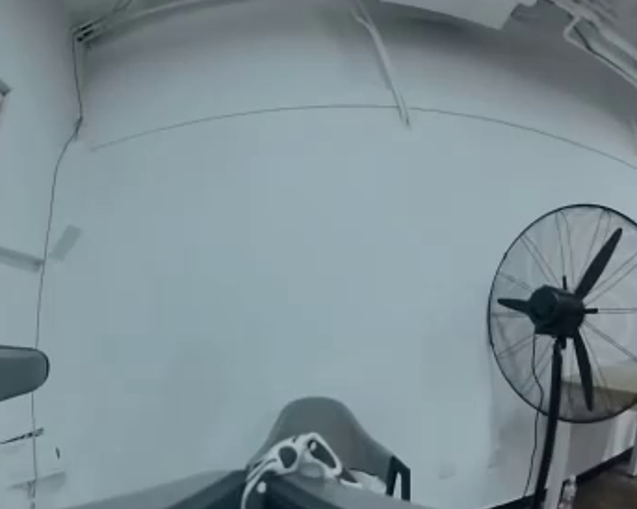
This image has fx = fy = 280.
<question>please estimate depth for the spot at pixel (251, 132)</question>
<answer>135.3cm</answer>
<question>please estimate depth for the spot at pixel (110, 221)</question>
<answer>113.7cm</answer>
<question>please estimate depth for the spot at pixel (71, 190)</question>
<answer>109.8cm</answer>
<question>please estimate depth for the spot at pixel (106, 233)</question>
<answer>111.9cm</answer>
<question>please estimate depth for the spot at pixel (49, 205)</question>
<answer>100.8cm</answer>
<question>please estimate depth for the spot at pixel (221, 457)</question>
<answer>90.0cm</answer>
